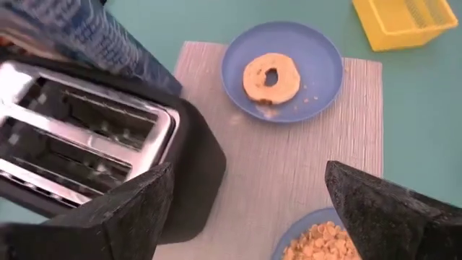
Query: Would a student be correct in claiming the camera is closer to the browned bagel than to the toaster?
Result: no
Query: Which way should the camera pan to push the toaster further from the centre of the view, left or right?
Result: right
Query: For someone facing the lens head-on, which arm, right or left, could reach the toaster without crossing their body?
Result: right
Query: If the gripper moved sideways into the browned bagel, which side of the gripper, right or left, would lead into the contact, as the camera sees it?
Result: right
